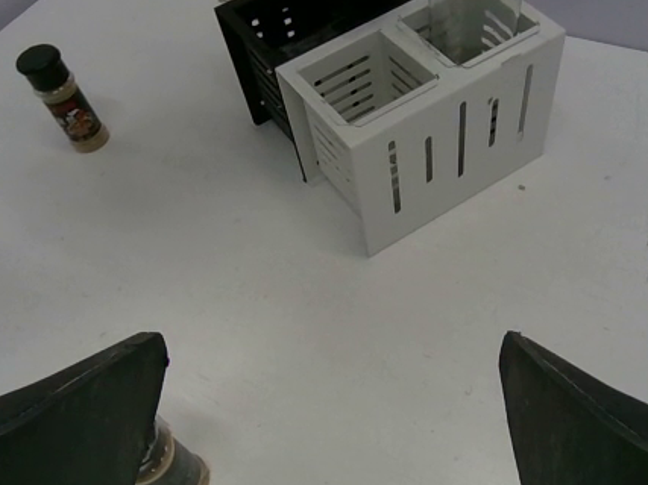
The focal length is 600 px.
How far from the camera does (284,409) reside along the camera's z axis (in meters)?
0.427

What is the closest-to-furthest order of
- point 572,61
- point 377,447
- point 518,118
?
point 377,447 < point 518,118 < point 572,61

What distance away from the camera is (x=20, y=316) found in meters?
0.524

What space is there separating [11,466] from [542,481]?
3.68 inches

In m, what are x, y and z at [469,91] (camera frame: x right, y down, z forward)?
(0.104, -0.107, 0.424)

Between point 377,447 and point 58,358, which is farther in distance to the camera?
point 58,358

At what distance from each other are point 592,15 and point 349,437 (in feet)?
1.589

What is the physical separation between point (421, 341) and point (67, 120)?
0.417 meters

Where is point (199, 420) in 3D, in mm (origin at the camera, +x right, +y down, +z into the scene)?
(-91, 131, 434)

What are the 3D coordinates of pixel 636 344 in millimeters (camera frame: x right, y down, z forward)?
(225, 73, 410)

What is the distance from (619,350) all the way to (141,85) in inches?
22.31

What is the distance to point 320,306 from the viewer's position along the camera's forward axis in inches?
18.73

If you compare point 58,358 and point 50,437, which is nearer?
point 50,437

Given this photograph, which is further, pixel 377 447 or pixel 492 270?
pixel 492 270

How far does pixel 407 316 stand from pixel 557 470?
354mm

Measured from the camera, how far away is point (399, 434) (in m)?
0.401

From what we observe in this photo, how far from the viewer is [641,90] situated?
56.1 centimetres

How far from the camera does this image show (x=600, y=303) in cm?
43.5

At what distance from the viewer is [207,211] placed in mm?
561

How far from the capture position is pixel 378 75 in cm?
49.4

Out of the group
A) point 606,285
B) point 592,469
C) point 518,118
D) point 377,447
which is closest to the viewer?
point 592,469

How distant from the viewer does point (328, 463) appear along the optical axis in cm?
39.8

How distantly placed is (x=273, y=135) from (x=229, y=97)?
3.35 inches
